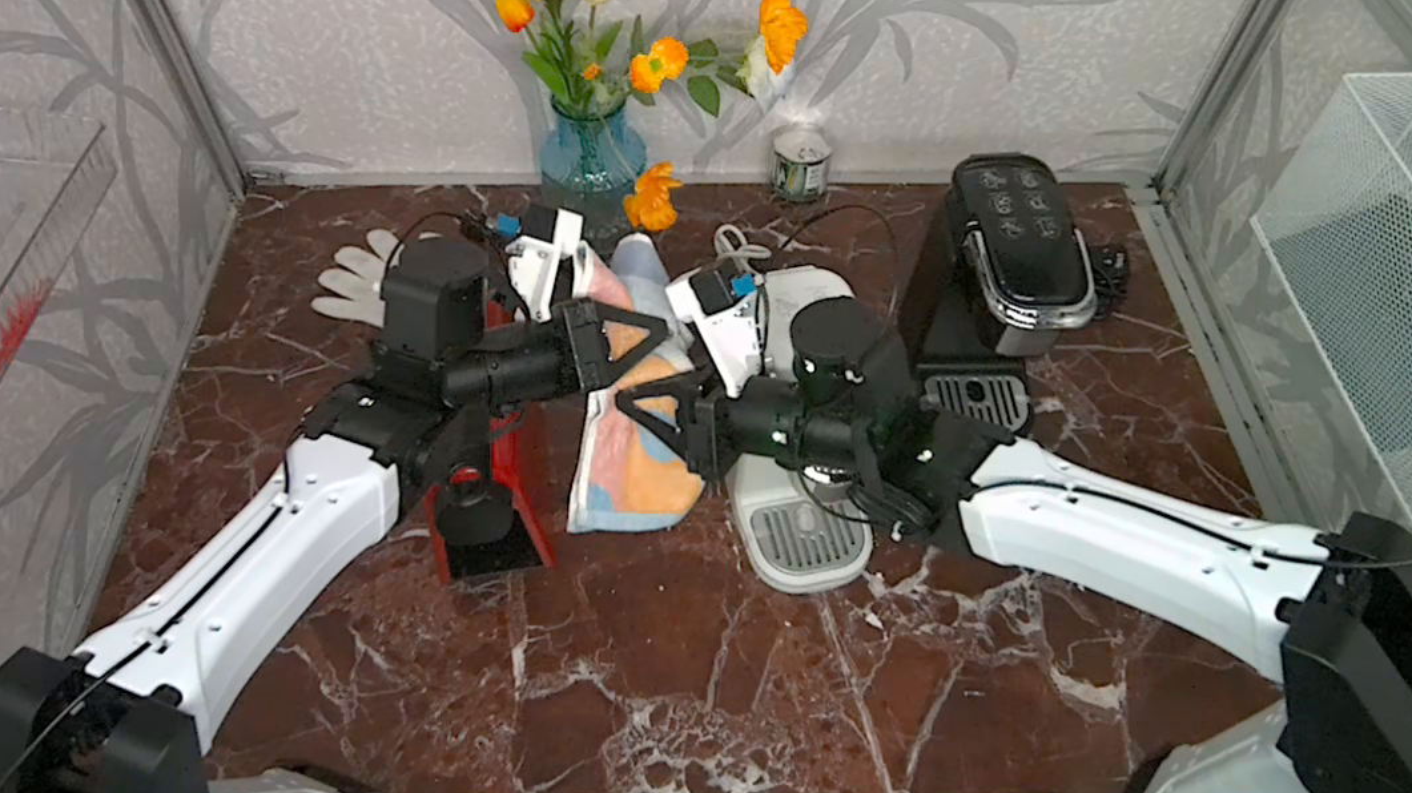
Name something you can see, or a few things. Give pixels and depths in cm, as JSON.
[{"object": "blue glass vase with flowers", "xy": [591, 152], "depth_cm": 106.8}, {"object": "small green can", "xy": [801, 161], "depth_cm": 118.0}]
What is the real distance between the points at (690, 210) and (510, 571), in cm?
49.7
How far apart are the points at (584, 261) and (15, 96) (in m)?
0.549
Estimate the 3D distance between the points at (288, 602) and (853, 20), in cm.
85.5
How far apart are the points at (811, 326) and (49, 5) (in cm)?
77.9
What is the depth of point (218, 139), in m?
1.197
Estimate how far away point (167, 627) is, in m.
0.454
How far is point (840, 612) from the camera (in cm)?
88.8
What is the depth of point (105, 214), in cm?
100.9
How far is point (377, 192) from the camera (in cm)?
125.0
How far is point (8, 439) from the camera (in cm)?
85.8
